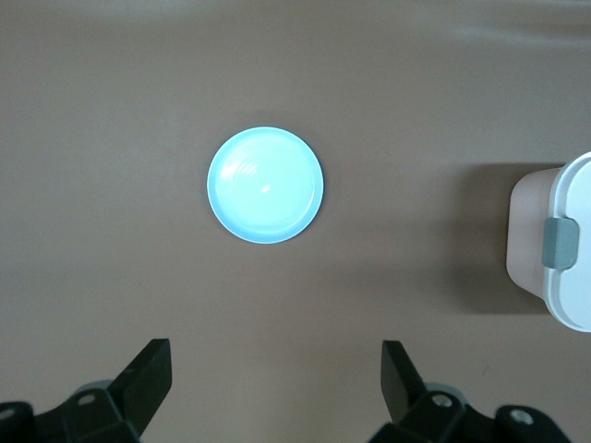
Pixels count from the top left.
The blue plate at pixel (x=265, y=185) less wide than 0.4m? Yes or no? yes
